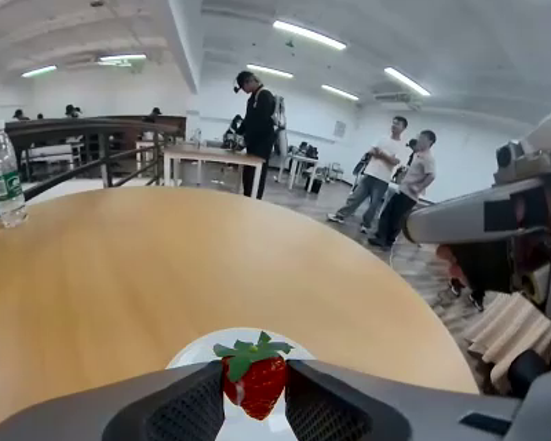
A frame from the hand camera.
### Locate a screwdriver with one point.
not in this picture

